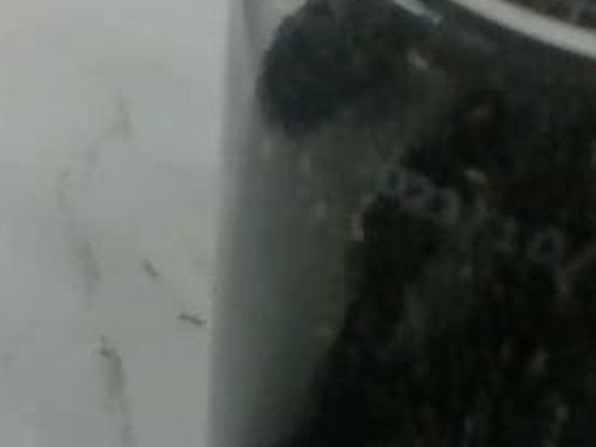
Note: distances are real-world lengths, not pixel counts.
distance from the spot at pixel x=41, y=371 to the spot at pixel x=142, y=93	7.9 cm.
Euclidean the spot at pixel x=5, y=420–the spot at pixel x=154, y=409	2.9 cm.
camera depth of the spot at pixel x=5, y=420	24.5 cm.
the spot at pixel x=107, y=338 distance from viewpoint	25.9 cm.
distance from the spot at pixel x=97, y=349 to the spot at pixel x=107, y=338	0.3 cm.
